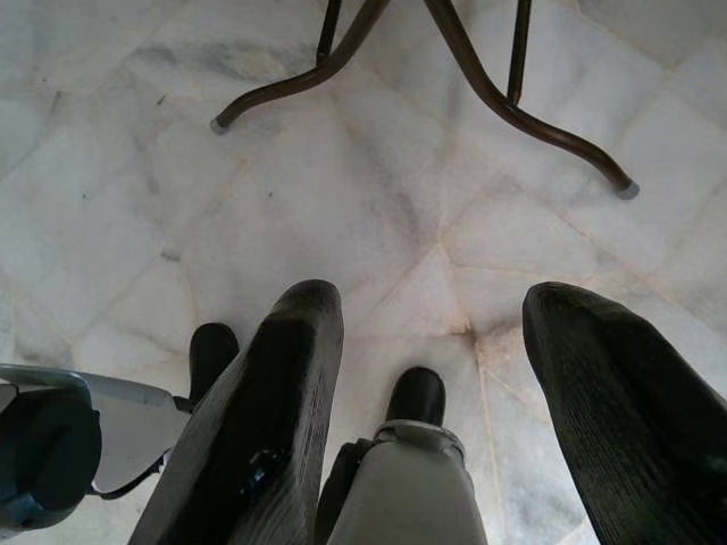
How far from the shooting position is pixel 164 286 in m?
0.70

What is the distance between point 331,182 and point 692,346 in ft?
1.78

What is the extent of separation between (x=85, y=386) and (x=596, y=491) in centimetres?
37.8

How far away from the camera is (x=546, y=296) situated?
93mm

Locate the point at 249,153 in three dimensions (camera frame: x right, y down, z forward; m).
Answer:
(-0.182, -0.183, 0.725)

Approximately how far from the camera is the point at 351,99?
2.367 ft

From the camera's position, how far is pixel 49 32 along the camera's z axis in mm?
857

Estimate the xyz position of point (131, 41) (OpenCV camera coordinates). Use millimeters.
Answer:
(-420, -412, 819)

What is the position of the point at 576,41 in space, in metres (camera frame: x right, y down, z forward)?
(0.328, -0.352, 0.700)

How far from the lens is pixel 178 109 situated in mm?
761

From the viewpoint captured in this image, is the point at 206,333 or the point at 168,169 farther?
the point at 168,169

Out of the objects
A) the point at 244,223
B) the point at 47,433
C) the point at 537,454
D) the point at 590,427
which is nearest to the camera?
the point at 590,427

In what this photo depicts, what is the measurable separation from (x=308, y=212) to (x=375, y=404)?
0.970ft

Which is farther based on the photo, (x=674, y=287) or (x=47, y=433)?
(x=674, y=287)

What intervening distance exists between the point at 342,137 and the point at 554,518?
0.60 metres

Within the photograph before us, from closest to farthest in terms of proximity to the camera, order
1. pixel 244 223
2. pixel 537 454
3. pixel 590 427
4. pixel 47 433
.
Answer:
pixel 590 427 → pixel 47 433 → pixel 537 454 → pixel 244 223

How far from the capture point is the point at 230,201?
711mm

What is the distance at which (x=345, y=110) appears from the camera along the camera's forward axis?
719 millimetres

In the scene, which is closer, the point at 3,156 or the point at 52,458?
the point at 52,458

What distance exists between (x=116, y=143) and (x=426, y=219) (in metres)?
0.53

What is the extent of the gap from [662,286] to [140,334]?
746mm

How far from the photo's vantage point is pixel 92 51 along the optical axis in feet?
2.72

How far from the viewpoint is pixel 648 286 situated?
2.022 feet
